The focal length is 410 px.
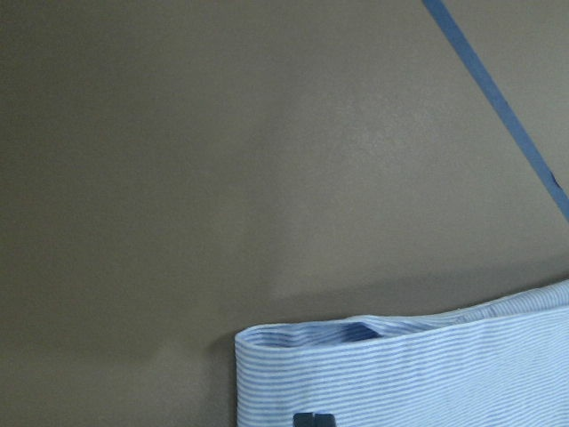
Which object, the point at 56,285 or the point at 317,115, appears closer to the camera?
the point at 56,285

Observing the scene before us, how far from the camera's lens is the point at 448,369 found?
19.0cm

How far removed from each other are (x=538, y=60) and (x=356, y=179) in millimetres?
142

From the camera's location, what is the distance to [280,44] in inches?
6.67

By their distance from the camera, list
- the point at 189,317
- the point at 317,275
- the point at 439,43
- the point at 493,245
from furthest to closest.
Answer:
the point at 493,245
the point at 439,43
the point at 317,275
the point at 189,317

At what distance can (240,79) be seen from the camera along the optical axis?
0.535ft

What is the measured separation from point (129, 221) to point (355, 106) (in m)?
0.11

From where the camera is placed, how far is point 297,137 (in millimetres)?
176

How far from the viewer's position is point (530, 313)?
0.707 ft

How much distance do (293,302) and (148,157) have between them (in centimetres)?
8.5

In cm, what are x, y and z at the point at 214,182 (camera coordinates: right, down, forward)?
(-2.7, -1.3, 16.1)

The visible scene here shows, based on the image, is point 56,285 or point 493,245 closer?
point 56,285

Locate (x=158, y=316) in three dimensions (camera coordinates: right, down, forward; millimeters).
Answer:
(-47, 38, 155)

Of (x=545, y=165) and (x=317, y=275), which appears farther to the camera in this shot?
(x=545, y=165)

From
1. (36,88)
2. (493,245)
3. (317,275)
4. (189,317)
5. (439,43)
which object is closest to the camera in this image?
(36,88)

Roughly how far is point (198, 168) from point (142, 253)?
1.49 inches

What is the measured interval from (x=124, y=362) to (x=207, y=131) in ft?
0.30

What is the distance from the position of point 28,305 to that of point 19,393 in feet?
0.10

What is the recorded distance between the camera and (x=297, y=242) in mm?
179

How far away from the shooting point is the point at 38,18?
133 mm

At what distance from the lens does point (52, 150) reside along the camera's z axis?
0.14m

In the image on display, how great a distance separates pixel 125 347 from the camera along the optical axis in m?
0.15

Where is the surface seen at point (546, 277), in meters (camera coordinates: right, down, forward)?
(0.160, 0.037, 0.252)
